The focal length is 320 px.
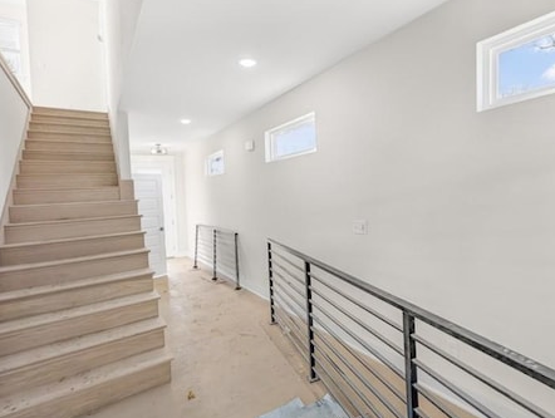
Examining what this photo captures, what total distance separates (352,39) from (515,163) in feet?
4.55

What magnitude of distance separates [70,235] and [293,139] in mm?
2245

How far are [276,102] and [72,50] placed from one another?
397 centimetres

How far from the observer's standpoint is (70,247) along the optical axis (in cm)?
296

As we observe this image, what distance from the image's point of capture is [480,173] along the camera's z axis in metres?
1.59

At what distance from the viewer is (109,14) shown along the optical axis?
3488 millimetres

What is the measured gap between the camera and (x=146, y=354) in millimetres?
2542

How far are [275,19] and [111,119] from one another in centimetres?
338

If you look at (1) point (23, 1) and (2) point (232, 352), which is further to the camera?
(1) point (23, 1)

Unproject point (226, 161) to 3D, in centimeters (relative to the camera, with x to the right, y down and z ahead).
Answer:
(-76, -78, 521)

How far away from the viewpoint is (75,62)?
5.54 metres

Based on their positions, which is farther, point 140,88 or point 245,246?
point 245,246

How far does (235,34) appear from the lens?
2123 mm

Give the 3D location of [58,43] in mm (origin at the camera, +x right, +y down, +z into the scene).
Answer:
(-3345, -2609, 5411)

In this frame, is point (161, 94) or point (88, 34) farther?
point (88, 34)

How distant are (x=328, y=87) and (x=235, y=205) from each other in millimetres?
2686

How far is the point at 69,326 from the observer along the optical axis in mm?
2485

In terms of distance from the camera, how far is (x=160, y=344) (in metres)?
2.60

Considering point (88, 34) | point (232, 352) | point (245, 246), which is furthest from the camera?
point (88, 34)

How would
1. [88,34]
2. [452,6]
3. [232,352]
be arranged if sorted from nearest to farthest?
[452,6] < [232,352] < [88,34]

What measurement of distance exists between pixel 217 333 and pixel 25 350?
4.64ft

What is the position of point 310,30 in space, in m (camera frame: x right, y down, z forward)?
(0.23, -1.19, 2.05)

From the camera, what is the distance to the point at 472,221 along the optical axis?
1.65 m
